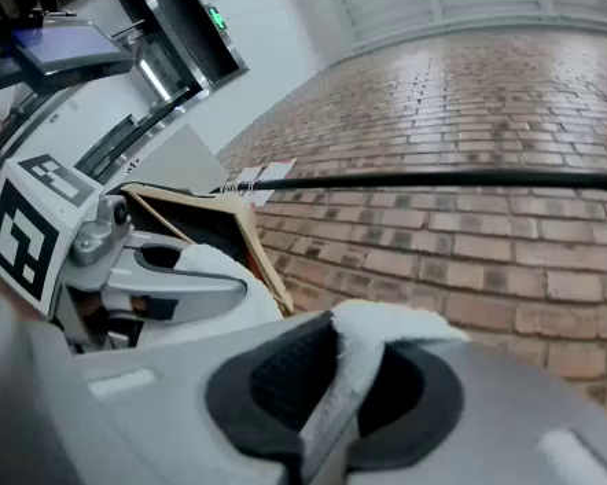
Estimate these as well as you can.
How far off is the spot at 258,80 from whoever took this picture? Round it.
214 cm
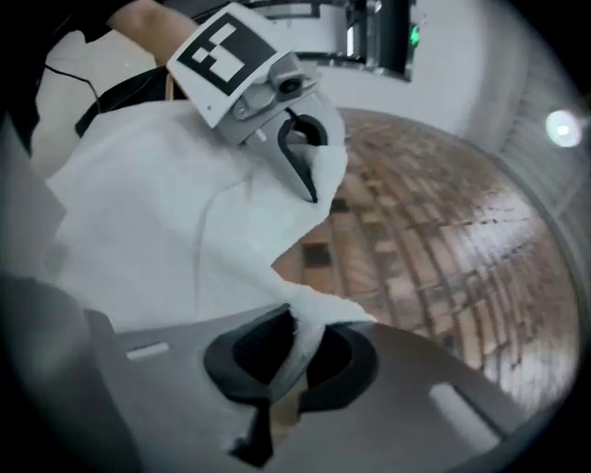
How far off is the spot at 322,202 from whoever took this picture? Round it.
16 cm
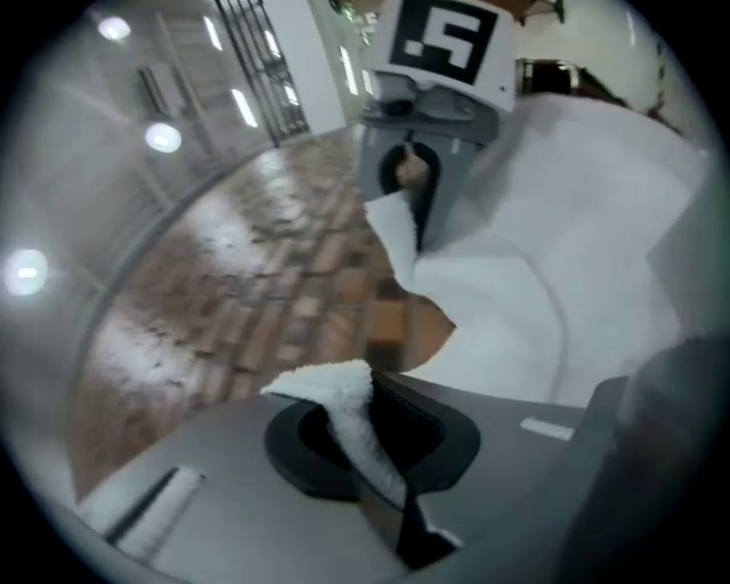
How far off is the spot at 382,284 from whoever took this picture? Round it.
26 cm
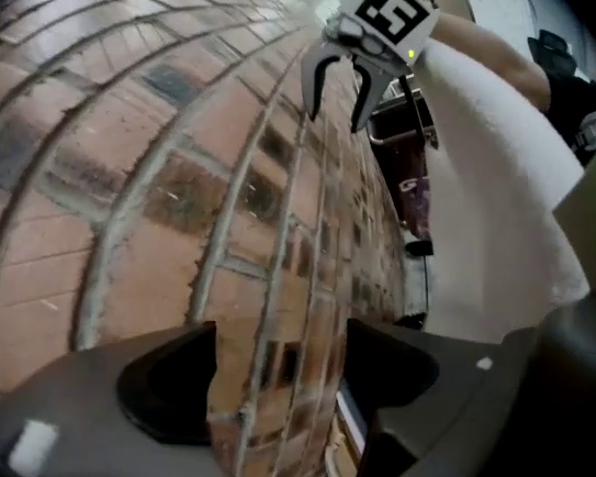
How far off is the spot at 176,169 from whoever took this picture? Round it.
9 cm
